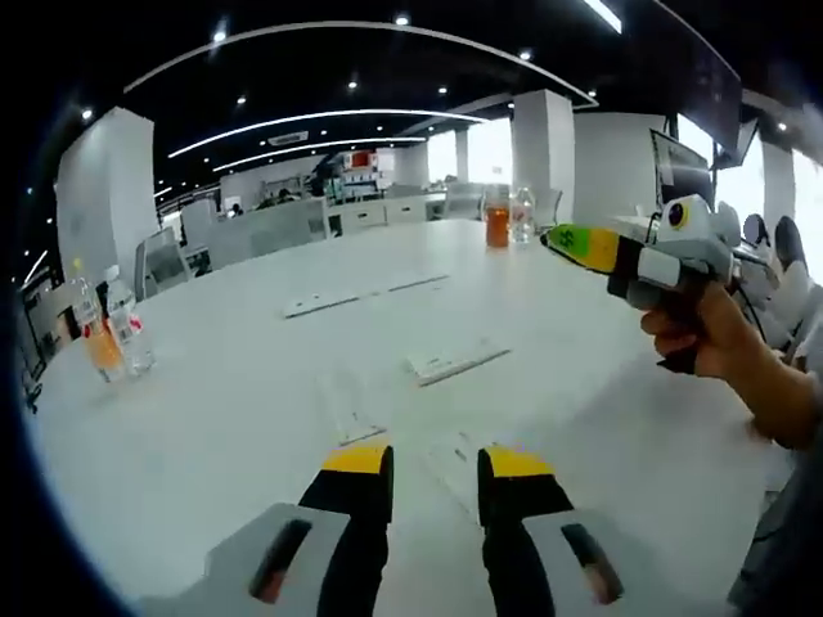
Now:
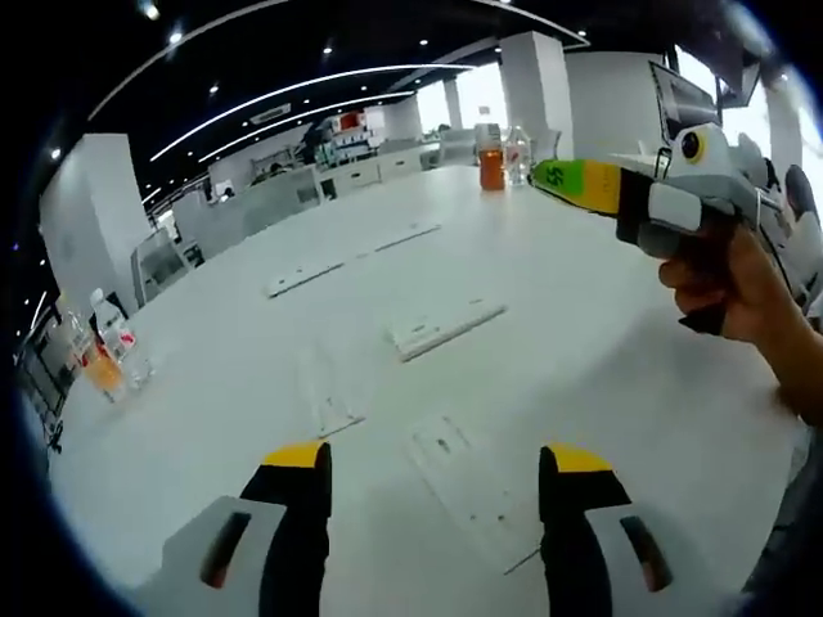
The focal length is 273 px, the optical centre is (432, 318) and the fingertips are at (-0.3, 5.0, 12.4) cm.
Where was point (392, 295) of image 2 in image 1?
[408, 331]
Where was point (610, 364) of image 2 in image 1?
[603, 402]
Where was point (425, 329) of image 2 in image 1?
[439, 362]
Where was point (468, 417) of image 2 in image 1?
[480, 436]
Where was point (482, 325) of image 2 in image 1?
[490, 362]
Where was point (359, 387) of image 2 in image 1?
[381, 405]
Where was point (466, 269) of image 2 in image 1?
[474, 315]
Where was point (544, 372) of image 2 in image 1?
[544, 402]
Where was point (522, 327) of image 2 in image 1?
[525, 366]
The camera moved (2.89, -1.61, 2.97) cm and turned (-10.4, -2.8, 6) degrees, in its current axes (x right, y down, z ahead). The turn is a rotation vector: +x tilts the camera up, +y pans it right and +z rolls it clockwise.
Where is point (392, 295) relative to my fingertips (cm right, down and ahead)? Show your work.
In image 1: (408, 331)
Lens distortion: small
Without the rotation = (408, 331) rotated by (10.4, 2.8, -6) degrees = (420, 283)
Shift in x = 420 − 392 = 28 px
Pixels from centre = 420 − 432 = -12 px
Depth = (focal length × move right − pixels from centre × move ahead) / shift = (273 × 2.89 − (-12) × 2.97) / 28 = (788.97 − (-35.64)) / 28 = 824.61 / 28 = 29.5 cm
Right of the camera = (x − centre x) × depth / focal length = (392 − 432) × 29.5 / 273 = -4.3 cm
Down from the camera = (y − centre y) × depth / focal length = (295 − 318) × 29.5 / 273 = -2.5 cm
From the fingertips = (right, down, depth) − fingertips = (-4.3, -2.5, 29.5) − (-0.3, 5.0, 12.4) = (-4.0, -7.5, 17.1) cm
Between the fingers? no
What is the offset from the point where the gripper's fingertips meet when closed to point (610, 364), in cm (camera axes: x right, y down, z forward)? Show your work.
In image 1: (603, 402)
Lens distortion: too large to triangulate
Depth ≈ 17.3 cm
Right of the camera ≈ 13.5 cm
Down from the camera ≈ 3.5 cm
From the fingertips = (right, down, depth) − fingertips = (13.5, 3.5, 17.3) − (-0.3, 5.0, 12.4) = (13.8, -1.5, 4.9) cm
Between the fingers? no
